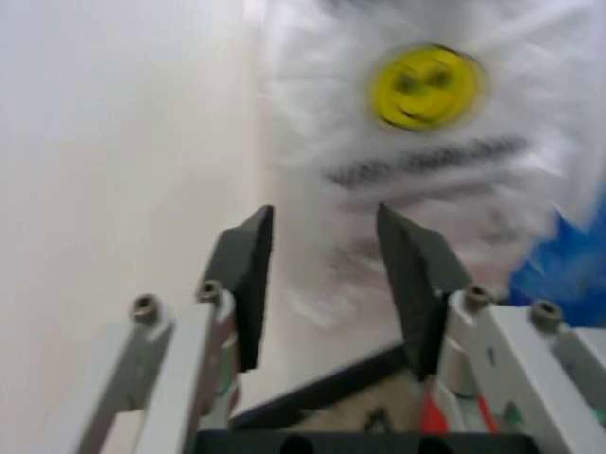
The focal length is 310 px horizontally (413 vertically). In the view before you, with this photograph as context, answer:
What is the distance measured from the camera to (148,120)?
275mm

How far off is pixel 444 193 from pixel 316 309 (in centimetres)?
17.5

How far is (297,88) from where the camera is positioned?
0.275 meters

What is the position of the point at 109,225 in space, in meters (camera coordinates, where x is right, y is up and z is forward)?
(-0.183, 0.003, 0.291)

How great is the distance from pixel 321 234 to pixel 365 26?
0.501 feet

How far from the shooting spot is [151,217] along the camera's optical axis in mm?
303

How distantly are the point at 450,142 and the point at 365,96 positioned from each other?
108mm

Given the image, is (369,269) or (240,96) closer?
(240,96)

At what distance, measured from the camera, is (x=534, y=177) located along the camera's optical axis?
13.59 inches

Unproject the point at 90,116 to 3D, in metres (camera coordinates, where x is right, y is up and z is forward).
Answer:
(-0.178, 0.072, 0.258)

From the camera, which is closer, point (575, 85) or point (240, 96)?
point (240, 96)

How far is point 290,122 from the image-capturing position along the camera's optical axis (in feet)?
0.918

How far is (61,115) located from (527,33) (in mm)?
439

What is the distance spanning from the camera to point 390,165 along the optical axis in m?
0.328

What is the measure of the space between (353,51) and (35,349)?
1.246 feet

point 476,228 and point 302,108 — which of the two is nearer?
point 302,108

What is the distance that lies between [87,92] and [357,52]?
0.772ft

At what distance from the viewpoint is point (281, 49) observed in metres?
0.261

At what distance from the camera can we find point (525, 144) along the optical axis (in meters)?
0.337

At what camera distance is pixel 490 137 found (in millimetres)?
335

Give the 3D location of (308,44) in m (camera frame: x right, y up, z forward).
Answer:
(0.006, 0.121, 0.268)
